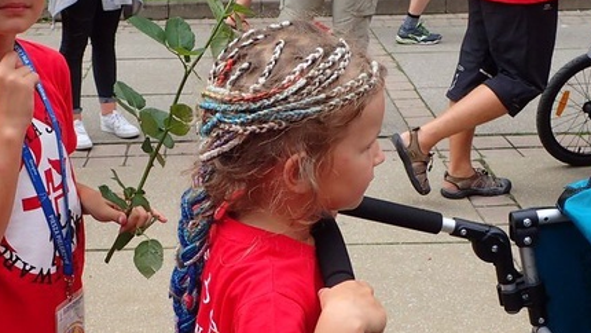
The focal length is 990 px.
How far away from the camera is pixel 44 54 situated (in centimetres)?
204

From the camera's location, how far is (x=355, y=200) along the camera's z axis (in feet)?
5.13

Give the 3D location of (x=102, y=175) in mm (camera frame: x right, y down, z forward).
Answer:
(-982, 45, 4979)

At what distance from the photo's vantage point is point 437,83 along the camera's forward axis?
674 cm

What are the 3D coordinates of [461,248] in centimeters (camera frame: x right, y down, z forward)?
(69, 34, 421)

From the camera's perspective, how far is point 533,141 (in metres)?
5.61

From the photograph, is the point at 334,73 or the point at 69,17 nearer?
the point at 334,73

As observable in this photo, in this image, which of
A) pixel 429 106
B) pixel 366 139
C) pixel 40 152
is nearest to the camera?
pixel 366 139

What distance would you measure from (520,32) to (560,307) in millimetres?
2537

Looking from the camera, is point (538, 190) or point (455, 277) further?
point (538, 190)

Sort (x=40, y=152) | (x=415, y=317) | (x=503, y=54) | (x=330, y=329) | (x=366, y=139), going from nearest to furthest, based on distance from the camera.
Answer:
(x=330, y=329) < (x=366, y=139) < (x=40, y=152) < (x=415, y=317) < (x=503, y=54)

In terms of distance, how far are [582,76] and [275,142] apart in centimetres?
417

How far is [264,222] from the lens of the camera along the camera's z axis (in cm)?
158

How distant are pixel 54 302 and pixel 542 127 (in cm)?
369

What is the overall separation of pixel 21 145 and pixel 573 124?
4.21m

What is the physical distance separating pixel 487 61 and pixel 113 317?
2.17m

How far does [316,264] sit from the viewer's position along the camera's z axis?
1553 mm

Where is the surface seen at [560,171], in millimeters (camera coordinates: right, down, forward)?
(1347, 25, 5170)

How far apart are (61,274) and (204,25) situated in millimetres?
6927

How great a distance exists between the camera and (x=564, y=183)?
197 inches

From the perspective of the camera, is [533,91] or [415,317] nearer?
[415,317]

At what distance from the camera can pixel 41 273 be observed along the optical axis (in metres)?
1.86

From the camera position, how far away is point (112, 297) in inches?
148
